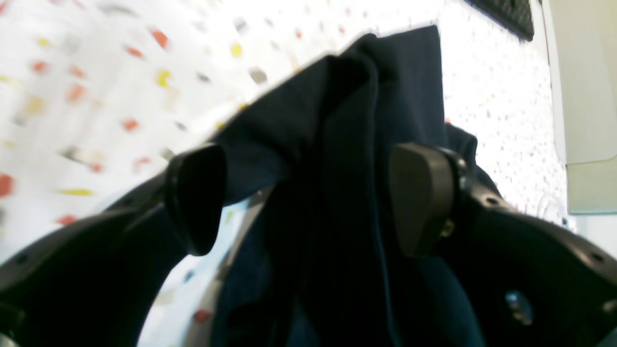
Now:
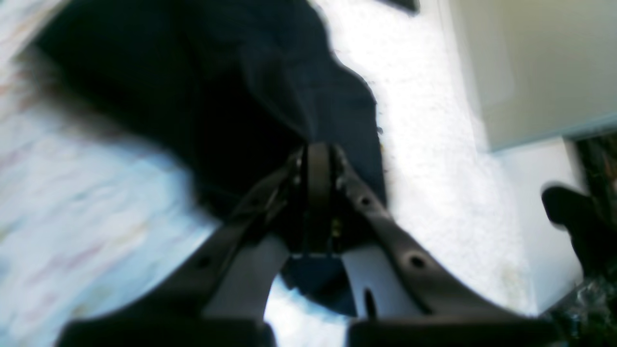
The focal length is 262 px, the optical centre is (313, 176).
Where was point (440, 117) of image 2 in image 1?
[537, 167]
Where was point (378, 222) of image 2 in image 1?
on the gripper
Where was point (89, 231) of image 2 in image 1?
hidden
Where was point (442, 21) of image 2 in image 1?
[551, 50]
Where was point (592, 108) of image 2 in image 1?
out of view
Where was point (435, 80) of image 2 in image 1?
[538, 121]
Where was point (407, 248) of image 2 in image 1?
on the gripper
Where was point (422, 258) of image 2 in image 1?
on the gripper
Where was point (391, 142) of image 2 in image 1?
hidden
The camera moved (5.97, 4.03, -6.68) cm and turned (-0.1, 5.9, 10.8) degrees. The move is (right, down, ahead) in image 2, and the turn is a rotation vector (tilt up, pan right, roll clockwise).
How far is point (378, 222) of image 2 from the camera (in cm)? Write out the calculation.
In image 1: it moves with the camera, so can't triangulate
Depth ~ 7.4 cm
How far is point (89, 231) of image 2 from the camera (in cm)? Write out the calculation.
In image 1: hidden, so can't triangulate
Depth ~ 18.6 cm
